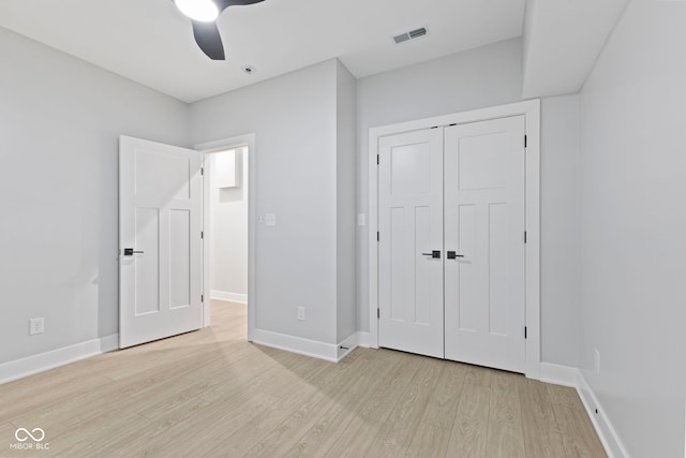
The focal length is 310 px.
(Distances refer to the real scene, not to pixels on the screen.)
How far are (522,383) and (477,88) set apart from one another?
7.64 ft

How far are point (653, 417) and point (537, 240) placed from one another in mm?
1340

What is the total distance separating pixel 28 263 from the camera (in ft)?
8.08

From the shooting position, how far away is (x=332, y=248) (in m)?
2.75

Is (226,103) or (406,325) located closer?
(406,325)

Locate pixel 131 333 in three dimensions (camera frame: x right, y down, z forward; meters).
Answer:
(-2.07, 1.01, 3.01)

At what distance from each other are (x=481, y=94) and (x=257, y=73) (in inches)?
81.5

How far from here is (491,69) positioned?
2.51 metres

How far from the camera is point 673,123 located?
1.06 meters

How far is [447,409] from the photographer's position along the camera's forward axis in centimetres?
196

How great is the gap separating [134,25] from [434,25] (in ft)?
7.41

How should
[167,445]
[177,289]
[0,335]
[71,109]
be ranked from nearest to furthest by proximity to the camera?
1. [167,445]
2. [0,335]
3. [71,109]
4. [177,289]

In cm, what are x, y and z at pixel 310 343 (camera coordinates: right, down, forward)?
(-30, 106, 283)

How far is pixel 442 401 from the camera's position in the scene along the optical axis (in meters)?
2.04

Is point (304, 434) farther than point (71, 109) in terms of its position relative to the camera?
No

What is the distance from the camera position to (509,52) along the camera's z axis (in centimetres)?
245

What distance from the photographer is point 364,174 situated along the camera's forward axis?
302 cm

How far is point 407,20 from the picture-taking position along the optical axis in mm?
2275

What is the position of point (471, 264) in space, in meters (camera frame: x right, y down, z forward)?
(1.06, 0.29, 2.55)

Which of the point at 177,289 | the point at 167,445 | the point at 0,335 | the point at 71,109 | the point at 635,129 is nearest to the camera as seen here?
the point at 635,129

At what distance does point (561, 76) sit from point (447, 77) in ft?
2.91

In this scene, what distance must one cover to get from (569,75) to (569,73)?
0.03 meters

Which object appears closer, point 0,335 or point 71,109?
point 0,335
